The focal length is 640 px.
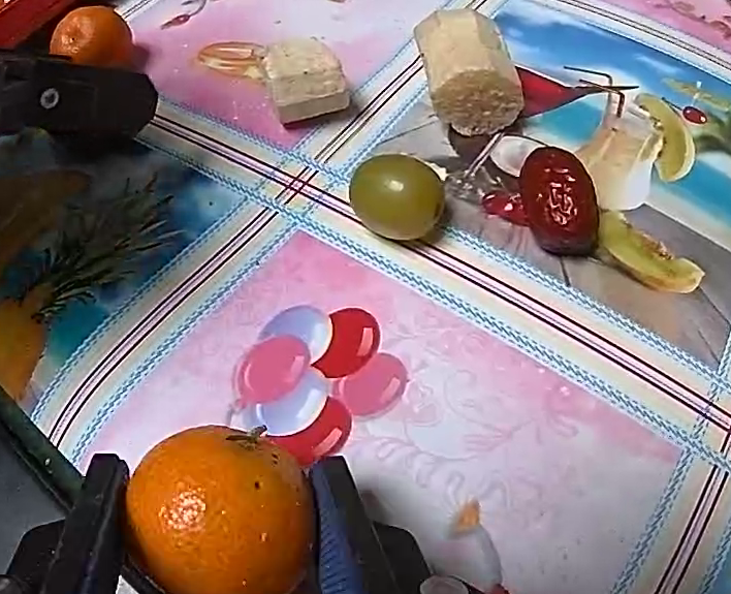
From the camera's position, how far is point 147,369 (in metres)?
0.162

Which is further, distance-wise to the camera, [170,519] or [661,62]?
[661,62]

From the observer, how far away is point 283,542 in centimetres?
9.9

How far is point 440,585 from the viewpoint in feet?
0.263

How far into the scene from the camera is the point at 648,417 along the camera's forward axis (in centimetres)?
14.8

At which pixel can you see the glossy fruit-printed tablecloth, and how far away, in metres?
(508,385), 0.155 metres

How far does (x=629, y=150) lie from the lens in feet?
0.651

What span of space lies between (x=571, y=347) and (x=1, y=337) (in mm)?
165

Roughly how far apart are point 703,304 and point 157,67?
21.9 cm

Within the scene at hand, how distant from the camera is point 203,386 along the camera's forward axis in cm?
15.9

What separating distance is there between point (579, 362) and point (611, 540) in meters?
0.046

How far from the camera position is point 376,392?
15.6 centimetres

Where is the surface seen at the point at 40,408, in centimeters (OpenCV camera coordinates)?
(-8.9, 3.1, 15.8)

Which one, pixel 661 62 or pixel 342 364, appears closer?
pixel 342 364

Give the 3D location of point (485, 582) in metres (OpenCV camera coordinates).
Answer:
(0.029, 0.061, 0.128)

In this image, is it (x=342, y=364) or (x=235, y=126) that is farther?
(x=235, y=126)

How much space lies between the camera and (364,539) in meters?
0.091

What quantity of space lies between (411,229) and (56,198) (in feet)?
0.405
